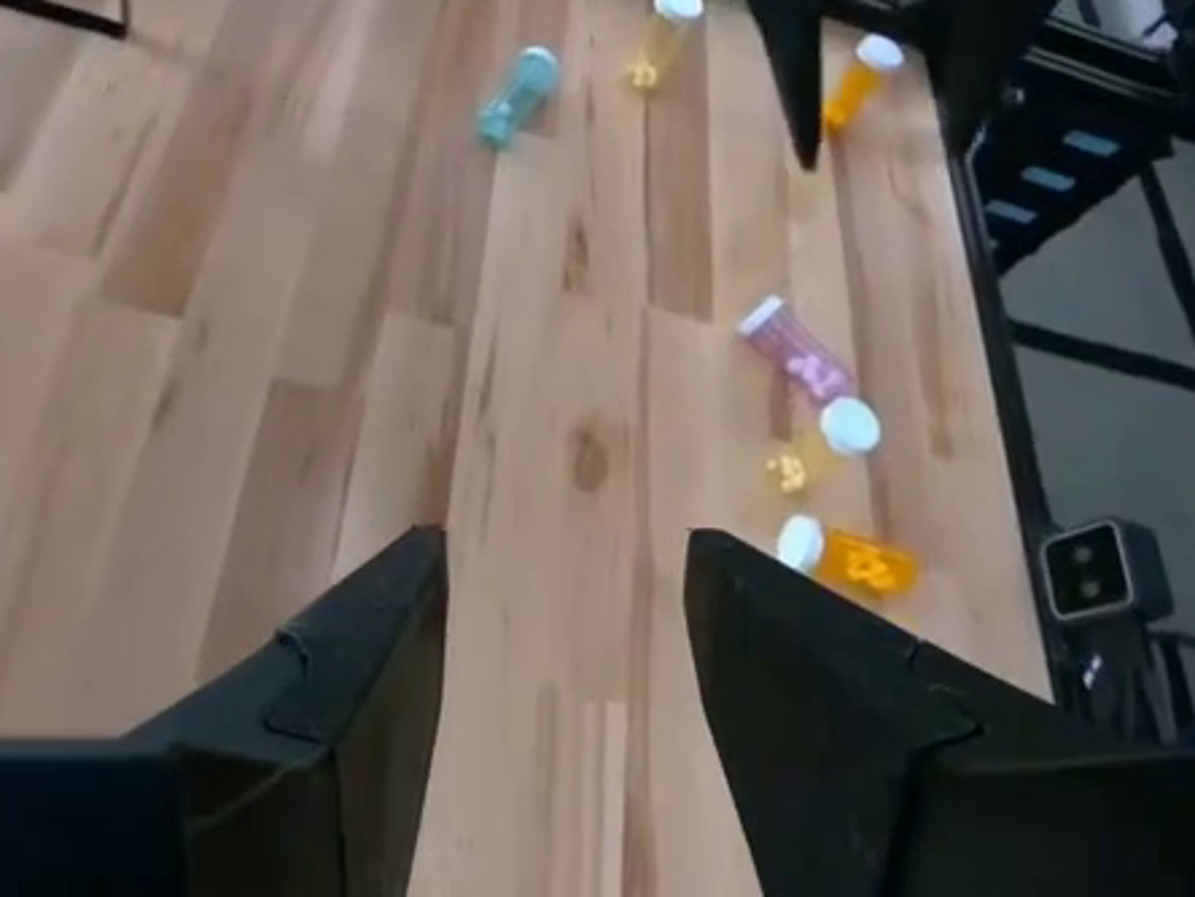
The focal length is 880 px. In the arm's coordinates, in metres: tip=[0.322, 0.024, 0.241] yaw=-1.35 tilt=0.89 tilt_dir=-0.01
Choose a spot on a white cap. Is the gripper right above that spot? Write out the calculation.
White cap: at (849, 416)
Spot straight below the gripper: (353, 794)
Gap right in the image ≈ 0.203 m
Gap up in the image ≈ 0.155 m
Image right, in the arm's axes = (cos(yaw), sin(yaw)) = (cos(-1.35), sin(-1.35)) = (0.219, -0.976)
Image up, in the arm's axes = (-sin(yaw), cos(yaw)) = (0.976, 0.219)
Move = gap right · image right + gap up · image up = 0.203 · (0.219, -0.976) + 0.155 · (0.976, 0.219) = (0.196, -0.164) m
Target = tip + move = (0.322, 0.024) + (0.196, -0.164) = (0.518, -0.140) m
Length of the move = √(0.196² + (-0.164)²) = 0.256 m
Lined up (within 0.02 m)? 0.256 ≥ 0.02, so no
